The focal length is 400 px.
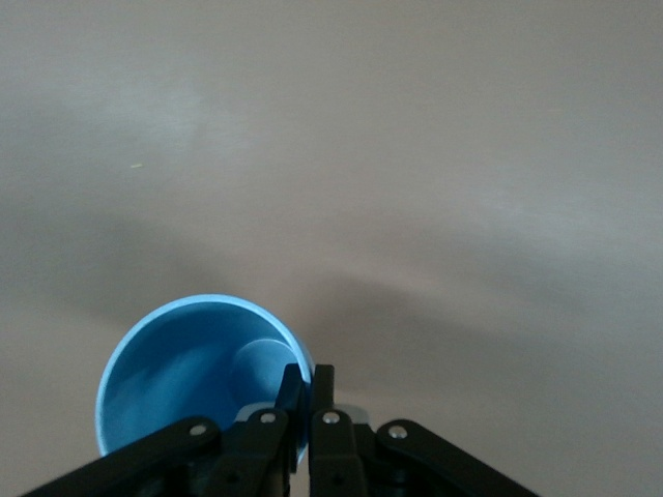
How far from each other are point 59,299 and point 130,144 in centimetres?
13.4

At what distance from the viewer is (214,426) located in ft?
0.38

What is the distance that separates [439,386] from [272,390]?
15.1 centimetres

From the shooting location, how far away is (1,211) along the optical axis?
29.7 cm

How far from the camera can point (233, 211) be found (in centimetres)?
30.0

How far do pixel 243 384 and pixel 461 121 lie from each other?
23.4cm

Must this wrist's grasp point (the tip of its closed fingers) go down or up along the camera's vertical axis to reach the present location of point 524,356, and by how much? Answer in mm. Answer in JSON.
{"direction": "down", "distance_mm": 22}

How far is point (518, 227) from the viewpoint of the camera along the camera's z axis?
0.31 metres

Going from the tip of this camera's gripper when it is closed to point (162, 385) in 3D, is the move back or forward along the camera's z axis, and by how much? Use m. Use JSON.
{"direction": "forward", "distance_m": 0.022}

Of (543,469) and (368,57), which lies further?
(543,469)

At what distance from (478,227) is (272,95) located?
180mm

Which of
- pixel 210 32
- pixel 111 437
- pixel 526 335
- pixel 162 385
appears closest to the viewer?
pixel 111 437

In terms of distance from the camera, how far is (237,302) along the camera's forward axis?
0.17 m

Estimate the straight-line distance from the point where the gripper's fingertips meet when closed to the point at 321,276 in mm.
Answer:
152

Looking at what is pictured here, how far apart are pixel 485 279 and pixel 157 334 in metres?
0.24

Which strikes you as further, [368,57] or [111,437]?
[368,57]

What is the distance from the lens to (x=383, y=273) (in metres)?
0.31

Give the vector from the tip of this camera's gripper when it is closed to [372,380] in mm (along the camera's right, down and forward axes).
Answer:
(41, 41, 160)

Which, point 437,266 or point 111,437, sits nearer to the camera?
point 111,437

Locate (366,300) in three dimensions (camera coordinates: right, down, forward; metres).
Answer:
(0.024, 0.037, 0.313)

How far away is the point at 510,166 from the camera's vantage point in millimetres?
298

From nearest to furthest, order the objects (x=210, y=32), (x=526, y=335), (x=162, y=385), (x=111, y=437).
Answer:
(x=111, y=437)
(x=162, y=385)
(x=210, y=32)
(x=526, y=335)

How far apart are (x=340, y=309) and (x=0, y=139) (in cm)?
27.8

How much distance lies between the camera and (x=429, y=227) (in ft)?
1.00

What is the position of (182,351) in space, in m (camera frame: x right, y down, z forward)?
(-0.075, 0.048, 0.197)

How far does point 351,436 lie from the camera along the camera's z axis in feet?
0.37

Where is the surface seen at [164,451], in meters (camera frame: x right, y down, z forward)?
(-0.044, 0.051, 0.102)
